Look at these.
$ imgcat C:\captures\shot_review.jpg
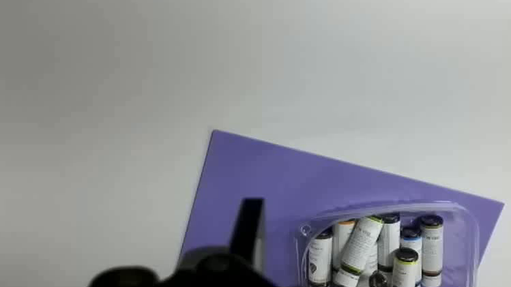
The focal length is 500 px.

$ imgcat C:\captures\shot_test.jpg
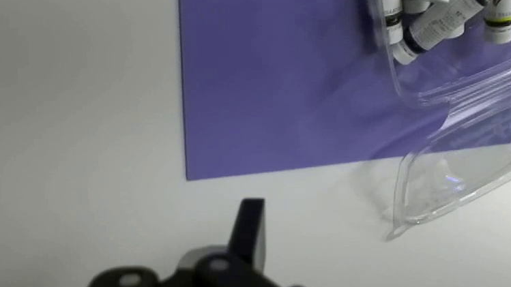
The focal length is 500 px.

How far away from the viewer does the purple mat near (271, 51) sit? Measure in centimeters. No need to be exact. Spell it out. Thirty-six centimetres
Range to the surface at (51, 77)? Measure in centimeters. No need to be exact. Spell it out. Thirty-three centimetres
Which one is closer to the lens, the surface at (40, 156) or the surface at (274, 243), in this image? The surface at (40, 156)
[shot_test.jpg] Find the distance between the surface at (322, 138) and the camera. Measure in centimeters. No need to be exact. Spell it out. Forty-one centimetres
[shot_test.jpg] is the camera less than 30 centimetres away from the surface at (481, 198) No
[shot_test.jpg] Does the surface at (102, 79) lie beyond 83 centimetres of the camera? No
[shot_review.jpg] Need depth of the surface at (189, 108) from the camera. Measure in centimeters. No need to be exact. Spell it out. Forty-eight centimetres
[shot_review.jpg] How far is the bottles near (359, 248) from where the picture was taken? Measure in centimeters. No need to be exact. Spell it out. Forty-eight centimetres
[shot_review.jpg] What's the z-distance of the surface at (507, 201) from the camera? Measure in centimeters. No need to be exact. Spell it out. Fifty-two centimetres
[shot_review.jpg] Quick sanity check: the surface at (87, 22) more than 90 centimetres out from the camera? No
